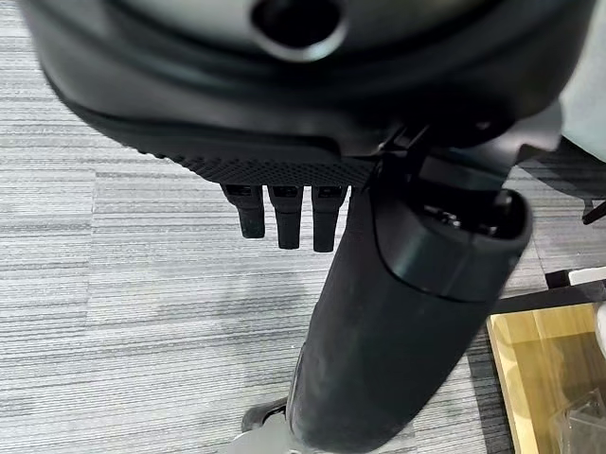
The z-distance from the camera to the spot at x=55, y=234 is 50 centimeters.
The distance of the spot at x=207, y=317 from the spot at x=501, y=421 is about 58 centimeters.
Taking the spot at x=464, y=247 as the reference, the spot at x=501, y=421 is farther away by 49 centimeters.
